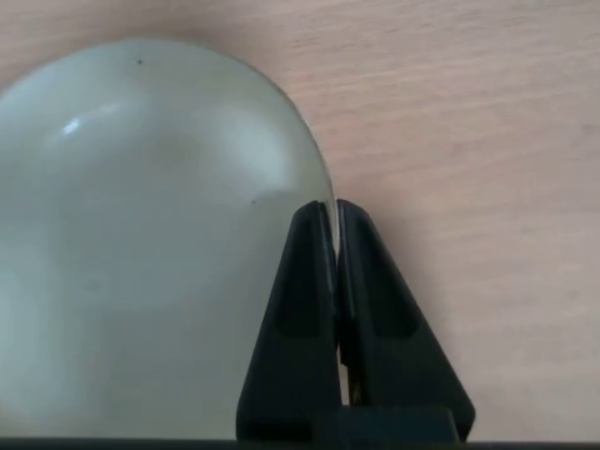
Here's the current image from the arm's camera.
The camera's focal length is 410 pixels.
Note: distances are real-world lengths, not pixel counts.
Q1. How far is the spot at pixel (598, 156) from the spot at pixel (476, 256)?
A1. Close to 57 millimetres.

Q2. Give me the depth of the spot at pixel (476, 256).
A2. Roughly 139 millimetres from the viewpoint.

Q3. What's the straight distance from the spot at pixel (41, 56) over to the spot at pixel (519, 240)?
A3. Around 226 millimetres.

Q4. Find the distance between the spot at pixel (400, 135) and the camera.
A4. Maybe 157 millimetres.

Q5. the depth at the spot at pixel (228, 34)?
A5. It's about 185 millimetres away.

